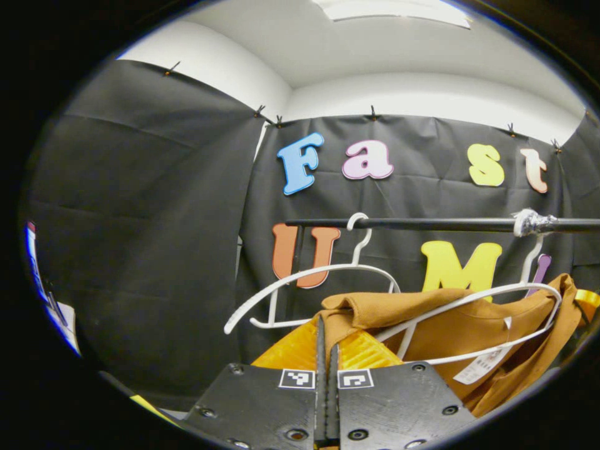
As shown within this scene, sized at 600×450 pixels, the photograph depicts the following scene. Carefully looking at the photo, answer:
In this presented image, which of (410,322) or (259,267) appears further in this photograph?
(259,267)

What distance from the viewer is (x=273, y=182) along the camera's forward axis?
34.51 inches

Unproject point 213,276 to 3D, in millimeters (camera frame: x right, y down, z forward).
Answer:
(-360, 231, 746)

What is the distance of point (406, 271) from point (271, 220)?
0.576 metres

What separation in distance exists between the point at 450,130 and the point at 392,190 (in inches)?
17.41

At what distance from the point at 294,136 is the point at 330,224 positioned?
0.754 meters

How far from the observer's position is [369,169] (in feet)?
2.319

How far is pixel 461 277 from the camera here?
1.608 ft

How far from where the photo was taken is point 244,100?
1.227 metres

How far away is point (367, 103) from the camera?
1.173m

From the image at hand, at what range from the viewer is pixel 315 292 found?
70.7 cm

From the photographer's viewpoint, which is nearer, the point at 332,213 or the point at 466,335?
the point at 466,335

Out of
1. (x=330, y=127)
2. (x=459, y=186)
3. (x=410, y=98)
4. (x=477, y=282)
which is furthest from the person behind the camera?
(x=410, y=98)

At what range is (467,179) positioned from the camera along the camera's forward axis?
53.2cm

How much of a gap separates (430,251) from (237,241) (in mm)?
760

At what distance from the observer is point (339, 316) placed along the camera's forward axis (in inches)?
5.01

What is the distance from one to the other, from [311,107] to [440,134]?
1.185 meters

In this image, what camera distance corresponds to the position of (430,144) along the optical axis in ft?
2.053

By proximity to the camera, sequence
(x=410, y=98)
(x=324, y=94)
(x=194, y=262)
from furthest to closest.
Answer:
(x=324, y=94) > (x=410, y=98) > (x=194, y=262)

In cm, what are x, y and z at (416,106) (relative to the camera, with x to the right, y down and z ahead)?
(74.7, -94.6, 97.9)

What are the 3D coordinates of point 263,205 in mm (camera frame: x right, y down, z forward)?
(-160, -93, 863)

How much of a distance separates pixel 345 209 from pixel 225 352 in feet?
2.961

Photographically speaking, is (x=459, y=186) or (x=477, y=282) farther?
(x=459, y=186)
